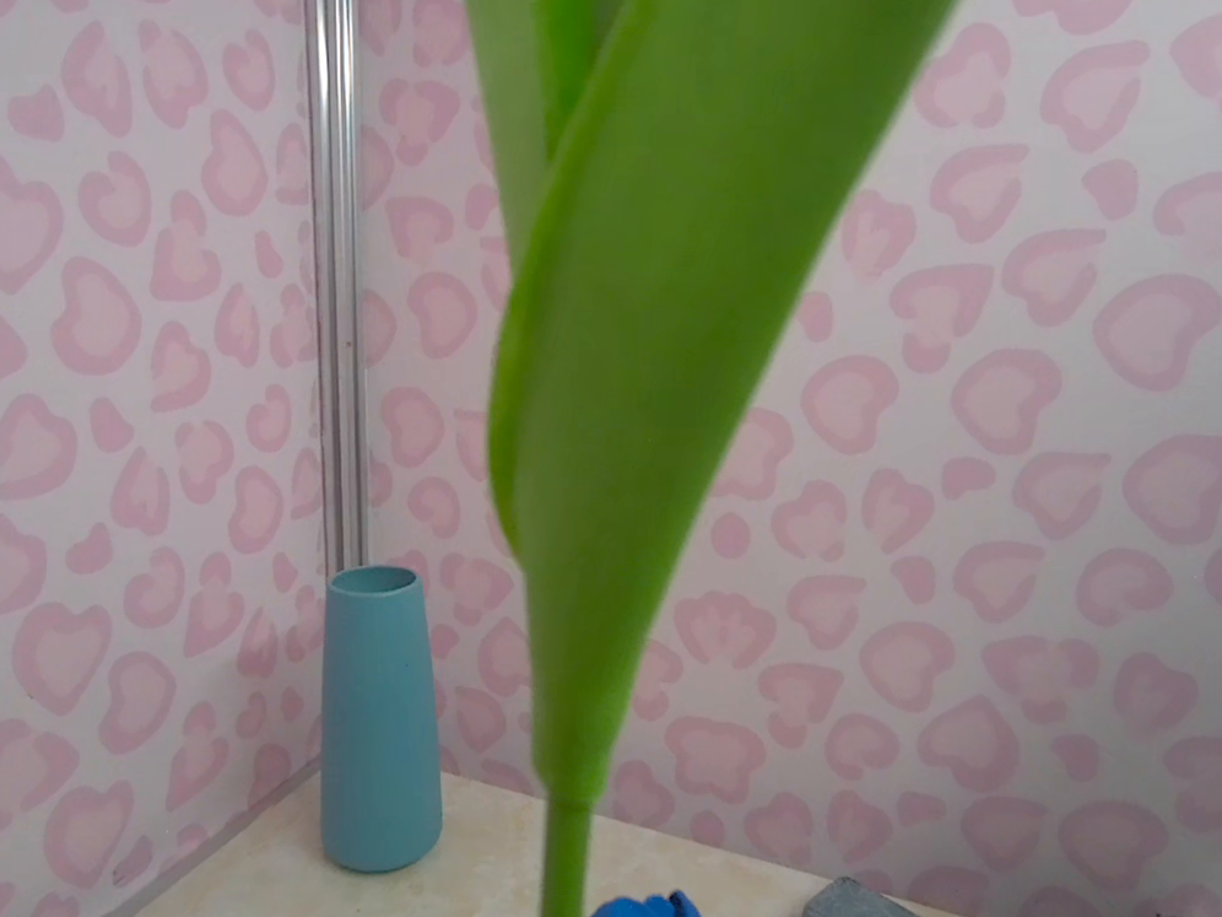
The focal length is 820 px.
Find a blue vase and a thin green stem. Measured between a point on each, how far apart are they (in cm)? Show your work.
Blue vase: at (377, 799), depth ≈ 63.7 cm
Thin green stem: at (566, 815), depth ≈ 8.0 cm
Gap in the image plane ≈ 21.2 cm
Depth gap = 63.7 - 8.0 = 55.7 cm
Straight-line distance = √(gap in the image plane² + depth gap²) = √(21.2² + 55.7²) = 59.6 cm
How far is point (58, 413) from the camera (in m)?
0.550
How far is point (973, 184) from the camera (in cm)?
59.1
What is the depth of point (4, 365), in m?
0.513
